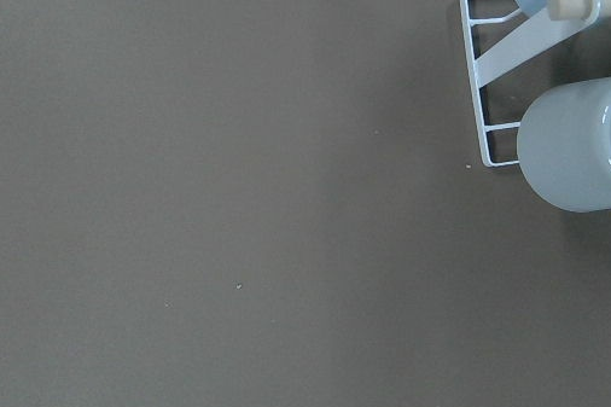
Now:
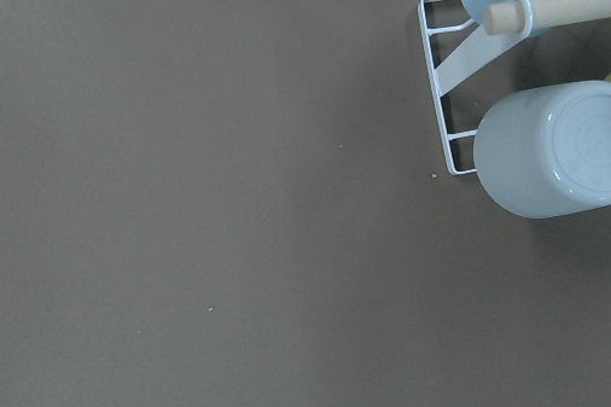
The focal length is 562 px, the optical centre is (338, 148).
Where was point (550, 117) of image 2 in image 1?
[607, 107]
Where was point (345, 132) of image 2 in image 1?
[382, 118]
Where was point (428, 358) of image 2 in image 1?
[453, 348]
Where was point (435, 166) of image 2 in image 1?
[470, 156]
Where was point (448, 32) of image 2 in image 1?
[490, 23]
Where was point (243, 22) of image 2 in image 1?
[285, 3]
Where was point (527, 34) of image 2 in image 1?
[592, 21]
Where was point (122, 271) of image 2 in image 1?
[153, 245]
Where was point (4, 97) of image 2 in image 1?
[43, 66]
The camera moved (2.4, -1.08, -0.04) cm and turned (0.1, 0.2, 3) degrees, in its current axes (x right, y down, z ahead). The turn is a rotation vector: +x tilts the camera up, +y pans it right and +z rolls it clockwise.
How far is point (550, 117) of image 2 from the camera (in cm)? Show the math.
In image 1: (607, 107)
Lens distortion: small
With the camera's turn undone = (607, 107) rotated by (-0.1, -0.2, -3) degrees = (602, 94)
Parallax in x = 602 - 550 = 52 px
Pixels from centre = 602 - 338 = 264 px
Depth = (focal length * move right - pixels from centre * move ahead) / parallax = (562 * 2.4 - 264 * (-0.04)) / 52 = (1348.8 - (-10.56)) / 52 = 1359.36 / 52 = 26.1 cm
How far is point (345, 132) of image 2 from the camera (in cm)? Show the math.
In image 1: (382, 118)
Lens distortion: small
With the camera's turn undone = (382, 118) rotated by (-0.1, -0.2, -3) degrees = (378, 117)
Parallax in x = 378 - 345 = 33 px
Pixels from centre = 378 - 338 = 40 px
Depth = (focal length * move right - pixels from centre * move ahead) / parallax = (562 * 2.4 - 40 * (-0.04)) / 33 = (1348.8 - (-1.6)) / 33 = 1350.4 / 33 = 40.9 cm
